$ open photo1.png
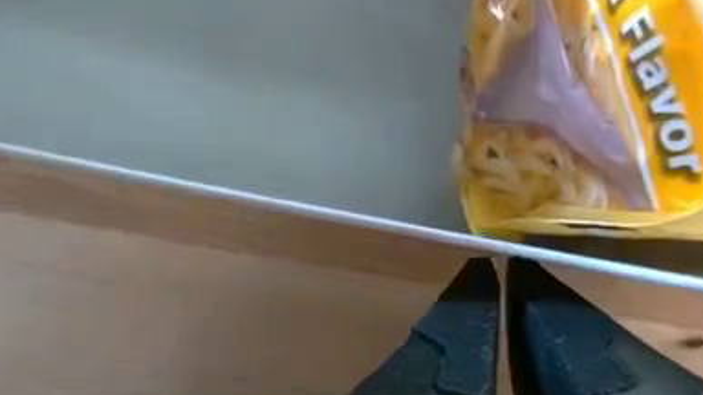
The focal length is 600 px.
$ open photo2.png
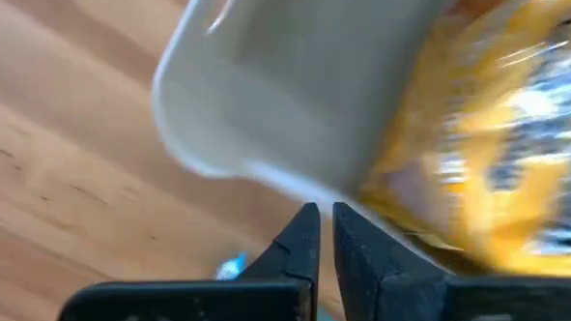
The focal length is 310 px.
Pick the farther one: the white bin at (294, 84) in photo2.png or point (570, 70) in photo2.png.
the white bin at (294, 84) in photo2.png
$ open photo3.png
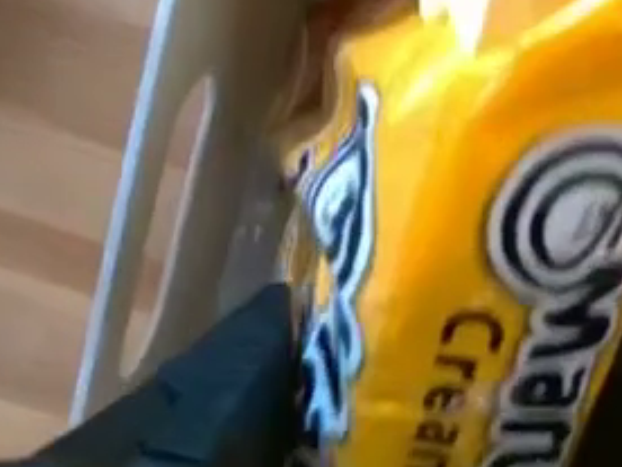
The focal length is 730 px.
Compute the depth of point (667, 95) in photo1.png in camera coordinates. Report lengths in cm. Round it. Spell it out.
seven centimetres
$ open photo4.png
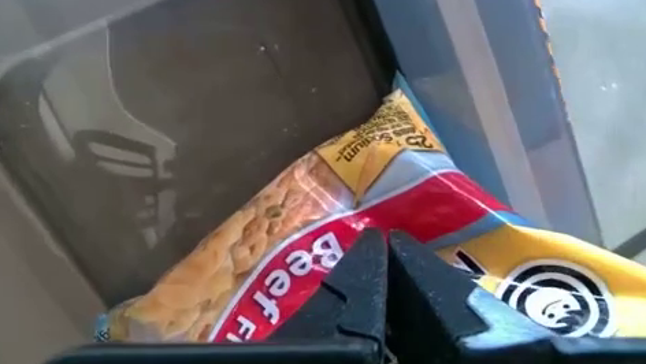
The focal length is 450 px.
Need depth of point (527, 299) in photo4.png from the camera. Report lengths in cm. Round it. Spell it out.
nine centimetres
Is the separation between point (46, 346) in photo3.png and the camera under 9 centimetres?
nope
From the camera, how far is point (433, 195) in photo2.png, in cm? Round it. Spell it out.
twelve centimetres
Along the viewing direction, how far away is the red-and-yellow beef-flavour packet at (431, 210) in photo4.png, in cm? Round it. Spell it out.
eleven centimetres
